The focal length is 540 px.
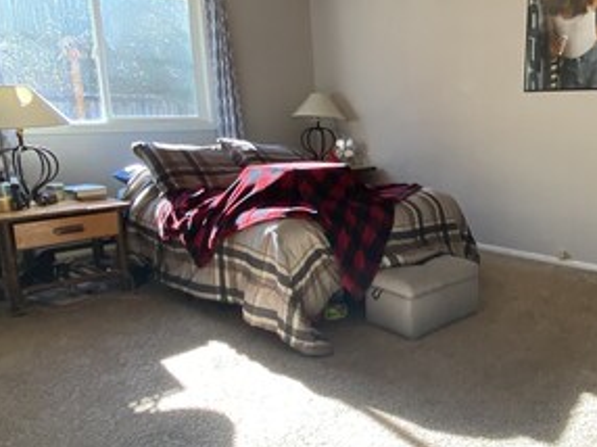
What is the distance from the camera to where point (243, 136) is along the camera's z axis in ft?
15.8

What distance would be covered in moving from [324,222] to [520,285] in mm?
1340

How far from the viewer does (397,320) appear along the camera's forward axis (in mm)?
2536

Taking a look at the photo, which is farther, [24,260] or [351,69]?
[351,69]

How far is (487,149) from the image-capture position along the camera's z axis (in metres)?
3.86

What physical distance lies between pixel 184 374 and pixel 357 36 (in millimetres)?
3390

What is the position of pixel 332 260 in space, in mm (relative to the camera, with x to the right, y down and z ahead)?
(189, 169, 2543)

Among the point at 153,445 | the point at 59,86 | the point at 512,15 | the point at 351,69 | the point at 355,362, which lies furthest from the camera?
the point at 351,69

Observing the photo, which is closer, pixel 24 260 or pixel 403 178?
pixel 24 260

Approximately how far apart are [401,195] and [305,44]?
2682 mm

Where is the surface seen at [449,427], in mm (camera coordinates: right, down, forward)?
(534, 702, 1801)

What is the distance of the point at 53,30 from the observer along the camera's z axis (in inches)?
161

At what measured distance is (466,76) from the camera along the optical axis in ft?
12.8

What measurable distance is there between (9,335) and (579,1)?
145 inches

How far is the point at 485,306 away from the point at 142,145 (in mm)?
2319

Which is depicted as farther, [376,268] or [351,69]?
[351,69]

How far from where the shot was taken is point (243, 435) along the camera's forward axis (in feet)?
6.33

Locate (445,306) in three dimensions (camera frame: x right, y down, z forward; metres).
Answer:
(0.74, 0.41, 2.57)

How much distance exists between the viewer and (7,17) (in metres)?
3.93

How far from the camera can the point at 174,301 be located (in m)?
3.36

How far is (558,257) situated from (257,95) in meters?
2.91

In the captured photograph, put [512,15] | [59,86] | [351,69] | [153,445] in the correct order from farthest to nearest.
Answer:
[351,69] > [59,86] > [512,15] > [153,445]

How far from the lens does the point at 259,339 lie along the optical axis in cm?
273
